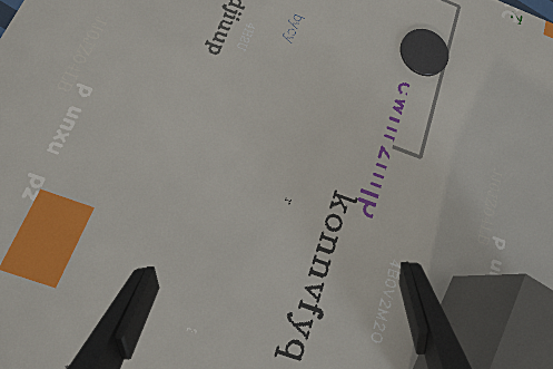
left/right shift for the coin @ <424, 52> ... 66 millimetres to the right
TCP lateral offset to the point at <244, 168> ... 20 millimetres to the left
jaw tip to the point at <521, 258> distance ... 139 millimetres
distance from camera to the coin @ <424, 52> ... 223 millimetres
